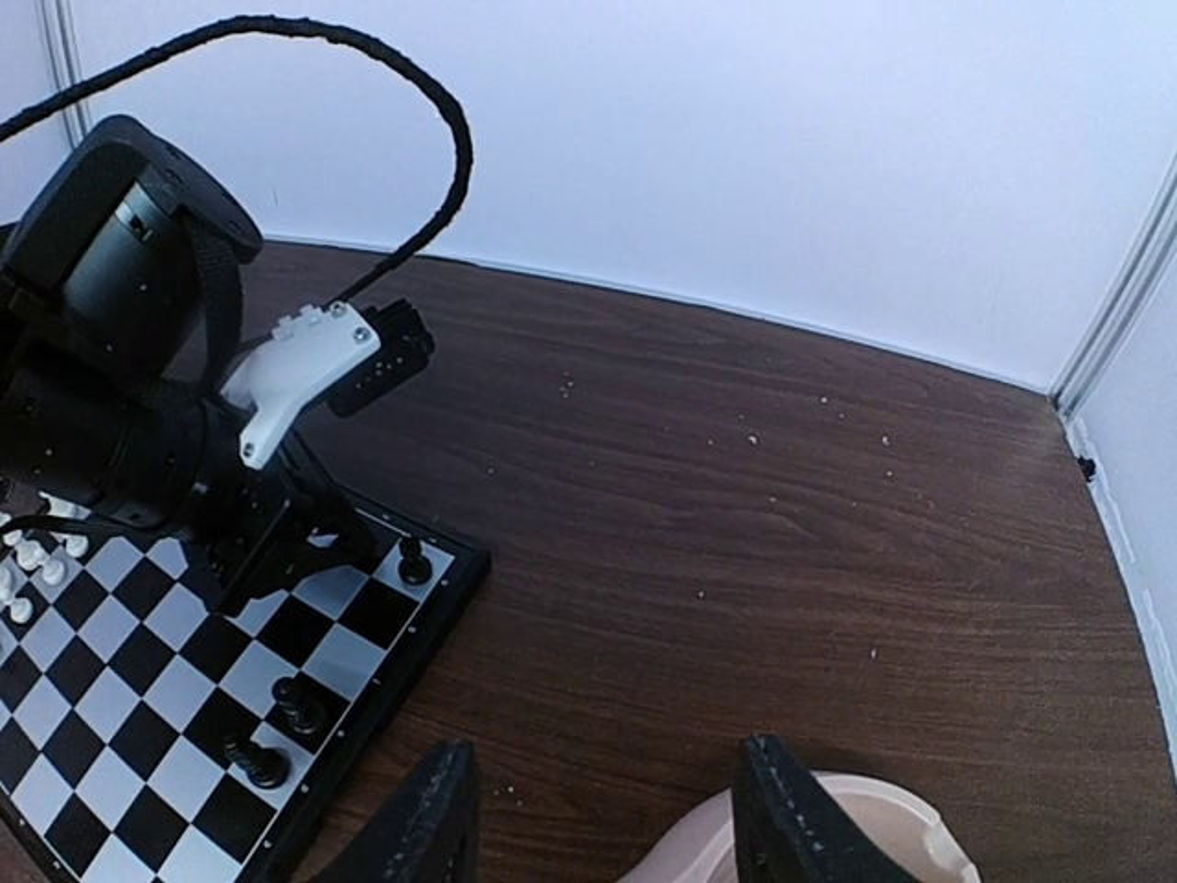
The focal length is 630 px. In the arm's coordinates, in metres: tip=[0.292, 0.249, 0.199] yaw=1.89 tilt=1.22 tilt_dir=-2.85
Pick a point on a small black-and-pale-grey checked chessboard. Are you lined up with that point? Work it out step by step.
Small black-and-pale-grey checked chessboard: pixel (124, 681)
Going straight down, the gripper lands at: (574, 880)
Gap right in the image: about -0.232 m
Gap up in the image: about 0.057 m
Image right, in the arm's axes = (cos(yaw), sin(yaw)) = (cos(1.89), sin(1.89)) = (-0.314, 0.949)
Image up, in the arm's axes = (-sin(yaw), cos(yaw)) = (-0.949, -0.314)
Move = gap right * image right + gap up * image up = -0.232 * (-0.314, 0.949) + 0.057 * (-0.949, -0.314) = (0.019, -0.238) m
Target = tip + move = (0.292, 0.249) + (0.019, -0.238) = (0.311, 0.011) m
Length of the move = sqrt(0.019^2 + (-0.238)^2) = 0.239 m
Lined up (within 0.02 m)? 0.239 >= 0.02, so no
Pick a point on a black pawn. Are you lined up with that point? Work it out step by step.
Black pawn: pixel (414, 569)
Going straight down, the gripper lands at: (574, 880)
Gap right in the image: about -0.085 m
Gap up in the image: about 0.145 m
Image right, in the arm's axes = (cos(yaw), sin(yaw)) = (cos(1.89), sin(1.89)) = (-0.314, 0.949)
Image up, in the arm's axes = (-sin(yaw), cos(yaw)) = (-0.949, -0.314)
Move = gap right * image right + gap up * image up = -0.085 * (-0.314, 0.949) + 0.145 * (-0.949, -0.314) = (-0.111, -0.126) m
Target = tip + move = (0.292, 0.249) + (-0.111, -0.126) = (0.181, 0.123) m
Length of the move = sqrt((-0.111)^2 + (-0.126)^2) = 0.168 m
Lined up (within 0.02 m)? 0.168 >= 0.02, so no
